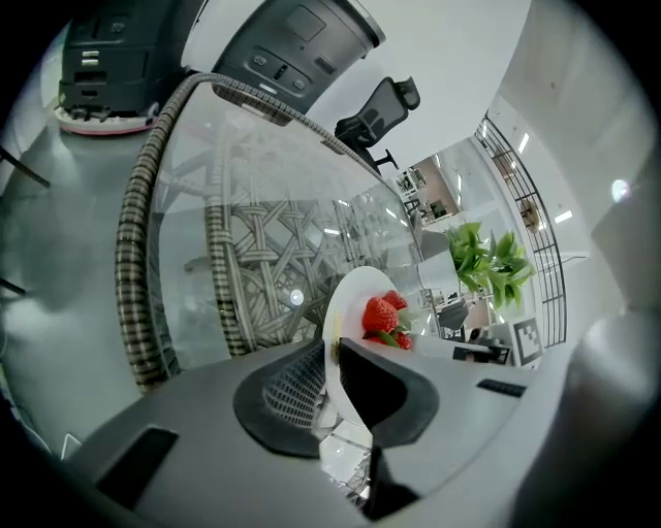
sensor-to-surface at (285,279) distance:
111 millimetres
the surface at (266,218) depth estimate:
112 millimetres
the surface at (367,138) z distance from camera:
1266 millimetres
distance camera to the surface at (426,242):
1311 millimetres
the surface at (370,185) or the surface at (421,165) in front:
the surface at (370,185)
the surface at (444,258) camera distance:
360 millimetres
